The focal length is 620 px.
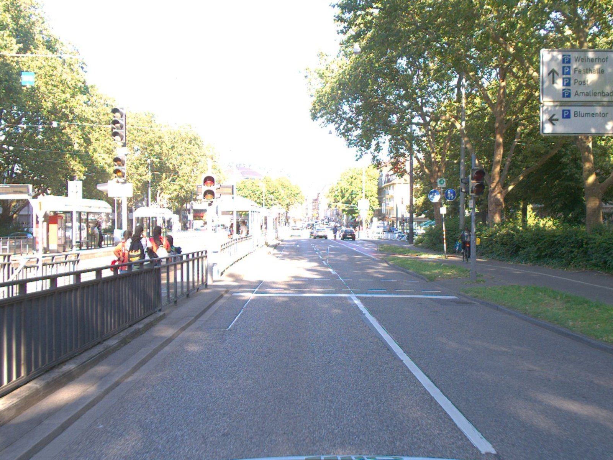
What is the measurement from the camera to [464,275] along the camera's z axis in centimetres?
1998

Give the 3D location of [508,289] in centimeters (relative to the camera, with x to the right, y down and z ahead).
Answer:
(505, 142, 1534)

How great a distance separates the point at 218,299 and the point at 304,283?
199 inches

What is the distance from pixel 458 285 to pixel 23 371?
14.3 m

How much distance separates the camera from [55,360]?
20.1 ft

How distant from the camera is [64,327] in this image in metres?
6.43

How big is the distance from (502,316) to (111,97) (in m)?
68.0

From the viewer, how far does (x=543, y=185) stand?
1996 inches

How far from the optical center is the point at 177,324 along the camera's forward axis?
33.2 ft

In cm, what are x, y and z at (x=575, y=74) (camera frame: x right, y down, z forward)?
(628, -345, 1430)

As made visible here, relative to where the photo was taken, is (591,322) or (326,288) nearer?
(591,322)

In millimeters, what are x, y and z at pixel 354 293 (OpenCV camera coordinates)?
(1201, 1537, 15588)

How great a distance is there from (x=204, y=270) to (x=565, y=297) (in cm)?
864

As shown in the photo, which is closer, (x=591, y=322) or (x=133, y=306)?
(x=133, y=306)

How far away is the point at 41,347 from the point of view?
5.92 meters

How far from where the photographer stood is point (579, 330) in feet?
31.6

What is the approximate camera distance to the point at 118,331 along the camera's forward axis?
326 inches

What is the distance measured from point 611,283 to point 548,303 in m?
4.57

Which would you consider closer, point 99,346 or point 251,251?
point 99,346

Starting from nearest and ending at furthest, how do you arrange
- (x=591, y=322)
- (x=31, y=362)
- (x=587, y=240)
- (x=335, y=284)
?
(x=31, y=362)
(x=591, y=322)
(x=335, y=284)
(x=587, y=240)

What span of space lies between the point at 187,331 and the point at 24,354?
4519 mm

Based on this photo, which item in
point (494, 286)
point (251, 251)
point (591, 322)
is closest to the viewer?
point (591, 322)

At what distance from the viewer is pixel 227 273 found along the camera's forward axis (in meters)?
20.8
